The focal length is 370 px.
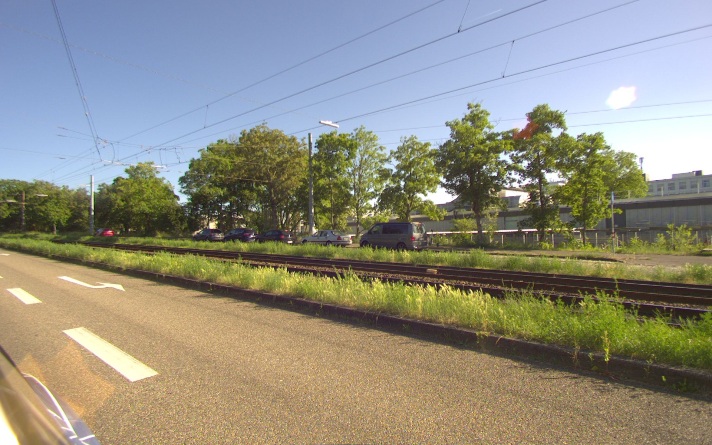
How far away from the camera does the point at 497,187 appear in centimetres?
2474

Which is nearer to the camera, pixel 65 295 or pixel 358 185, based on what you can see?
pixel 65 295

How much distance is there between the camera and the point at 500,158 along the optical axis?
87.0 ft

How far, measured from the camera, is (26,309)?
695cm

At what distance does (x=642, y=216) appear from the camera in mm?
38337

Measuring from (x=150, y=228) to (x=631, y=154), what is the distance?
101m

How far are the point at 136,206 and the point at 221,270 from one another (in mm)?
64360

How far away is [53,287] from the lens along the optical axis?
381 inches

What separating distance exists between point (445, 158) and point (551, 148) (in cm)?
721

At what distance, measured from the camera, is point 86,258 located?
52.2 ft

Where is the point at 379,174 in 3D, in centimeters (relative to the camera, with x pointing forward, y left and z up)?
(3491, -275, 427)

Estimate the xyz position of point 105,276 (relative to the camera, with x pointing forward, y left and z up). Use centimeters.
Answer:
(1194, 791, -173)

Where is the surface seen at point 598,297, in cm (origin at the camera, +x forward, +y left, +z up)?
(748, -501, -149)

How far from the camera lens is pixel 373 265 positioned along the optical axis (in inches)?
560

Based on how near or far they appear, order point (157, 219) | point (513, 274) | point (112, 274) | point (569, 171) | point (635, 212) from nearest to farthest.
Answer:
point (513, 274) → point (112, 274) → point (569, 171) → point (635, 212) → point (157, 219)

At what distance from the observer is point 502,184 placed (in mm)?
24722

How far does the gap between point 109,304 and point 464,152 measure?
81.3ft

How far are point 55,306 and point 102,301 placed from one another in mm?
765

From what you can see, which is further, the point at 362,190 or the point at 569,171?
the point at 362,190

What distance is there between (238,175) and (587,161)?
33950 millimetres

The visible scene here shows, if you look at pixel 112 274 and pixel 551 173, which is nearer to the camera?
pixel 112 274

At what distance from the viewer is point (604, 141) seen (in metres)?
23.8

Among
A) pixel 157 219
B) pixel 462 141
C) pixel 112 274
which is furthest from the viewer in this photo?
pixel 157 219
